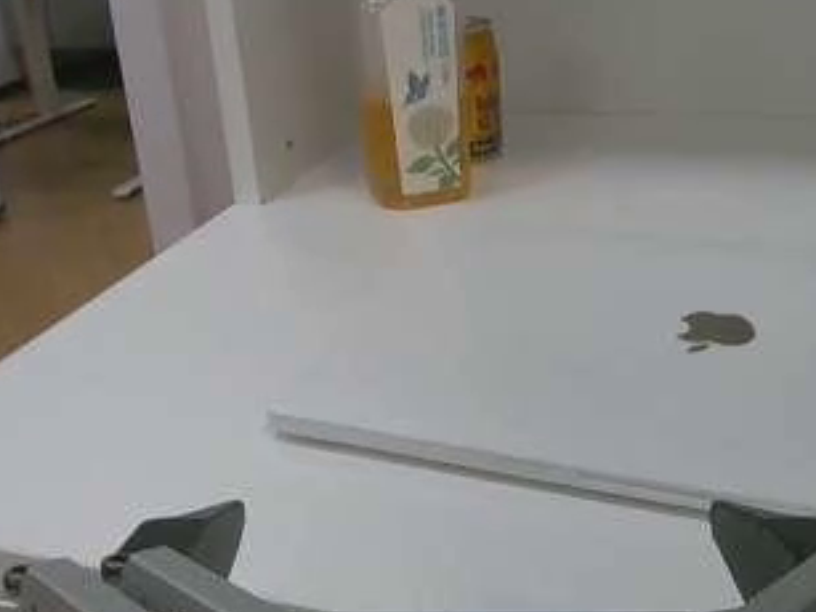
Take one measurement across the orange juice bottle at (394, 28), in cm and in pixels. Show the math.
Physical size ≈ 5.6 cm
Edges: (359, 30), (457, 25)
Apparent size = √((457 − 359)² + (30 − 25)²) = 98 px
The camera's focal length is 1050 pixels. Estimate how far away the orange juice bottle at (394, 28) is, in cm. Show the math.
Distance from the camera = focal length × physical size / apparent size = 1050 × 5.6 / 98 = 60.0 cm
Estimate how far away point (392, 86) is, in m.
0.603
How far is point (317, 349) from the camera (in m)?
0.467
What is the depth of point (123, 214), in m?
3.077
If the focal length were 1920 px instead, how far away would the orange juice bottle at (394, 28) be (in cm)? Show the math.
Distance from the camera = focal length × physical size / apparent size = 1920 × 5.6 / 98 = 109.7 cm
